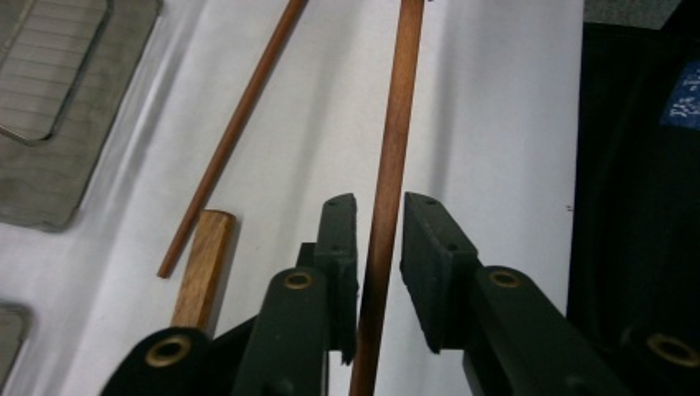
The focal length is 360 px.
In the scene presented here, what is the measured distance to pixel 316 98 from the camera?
0.634ft

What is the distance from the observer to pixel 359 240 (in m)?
0.171

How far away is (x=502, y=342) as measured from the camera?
0.056m

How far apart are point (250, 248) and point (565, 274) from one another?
0.481 feet

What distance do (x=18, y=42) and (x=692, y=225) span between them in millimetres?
318

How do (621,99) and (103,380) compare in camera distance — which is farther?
(621,99)

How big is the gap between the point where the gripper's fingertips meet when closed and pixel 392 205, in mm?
30

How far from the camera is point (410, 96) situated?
10.4 centimetres

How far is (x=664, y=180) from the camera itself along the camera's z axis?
0.644ft

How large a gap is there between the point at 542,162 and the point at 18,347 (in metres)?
0.261

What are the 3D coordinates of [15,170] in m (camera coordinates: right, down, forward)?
(-0.137, -0.011, 0.145)

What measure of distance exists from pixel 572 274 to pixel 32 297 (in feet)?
0.878

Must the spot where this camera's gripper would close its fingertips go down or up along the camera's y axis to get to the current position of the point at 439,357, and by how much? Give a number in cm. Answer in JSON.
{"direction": "down", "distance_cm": 6.1}

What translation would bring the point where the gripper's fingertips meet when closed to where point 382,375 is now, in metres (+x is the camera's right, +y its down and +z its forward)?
(0.004, 0.069, 0.041)

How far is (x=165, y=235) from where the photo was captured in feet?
0.578

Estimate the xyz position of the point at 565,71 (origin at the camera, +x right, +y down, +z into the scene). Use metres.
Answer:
(0.115, -0.068, 0.190)

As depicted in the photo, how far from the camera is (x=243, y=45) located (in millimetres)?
205

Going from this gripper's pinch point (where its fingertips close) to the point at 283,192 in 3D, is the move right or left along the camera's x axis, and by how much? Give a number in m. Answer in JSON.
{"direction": "left", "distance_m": 0.043}

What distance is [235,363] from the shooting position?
0.064 metres

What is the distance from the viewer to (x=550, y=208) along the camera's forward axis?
6.69 inches

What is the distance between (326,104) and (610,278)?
17.9 centimetres

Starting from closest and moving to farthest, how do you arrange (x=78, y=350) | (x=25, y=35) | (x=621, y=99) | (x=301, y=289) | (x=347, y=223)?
(x=301, y=289) < (x=347, y=223) < (x=25, y=35) < (x=78, y=350) < (x=621, y=99)

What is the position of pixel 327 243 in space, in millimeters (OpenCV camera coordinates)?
(-5, 10, 79)

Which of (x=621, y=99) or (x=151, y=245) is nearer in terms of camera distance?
(x=151, y=245)

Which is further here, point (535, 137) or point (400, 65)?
point (535, 137)

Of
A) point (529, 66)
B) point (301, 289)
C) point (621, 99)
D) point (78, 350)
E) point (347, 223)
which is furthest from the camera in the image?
point (621, 99)

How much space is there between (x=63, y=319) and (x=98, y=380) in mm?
34
